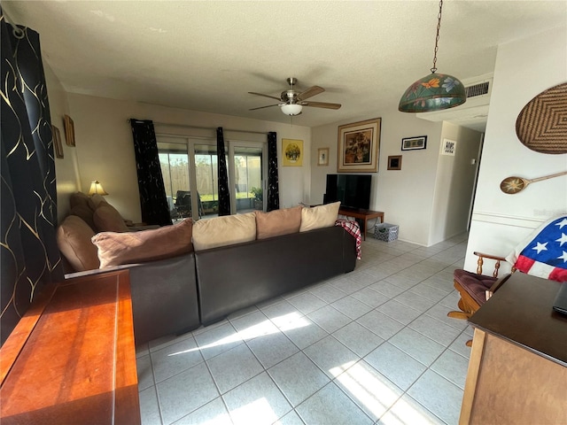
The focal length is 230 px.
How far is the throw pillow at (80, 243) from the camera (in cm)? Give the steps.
Edge pixels: (77, 216), (77, 271)
Actual size ≈ 37.8 cm
Apparent size = 271 − 216 = 55 px
Distance from the camera = focal length × actual size / apparent size = 230 × 37.8 / 55 = 158.1 cm
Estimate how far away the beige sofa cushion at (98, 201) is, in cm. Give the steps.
Edge pixels: (90, 205), (104, 196)
Actual size ≈ 21.0 cm
Apparent size = √((104 − 90)² + (205 − 196)²) = 17 px
Distance from the camera = focal length × actual size / apparent size = 230 × 21.0 / 17 = 284.1 cm
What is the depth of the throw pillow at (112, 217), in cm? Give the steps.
Edge pixels: (93, 220), (124, 221)
Actual size ≈ 30.3 cm
Apparent size = √((124 − 93)² + (221 − 220)²) = 31 px
Distance from the camera = focal length × actual size / apparent size = 230 × 30.3 / 31 = 224.8 cm
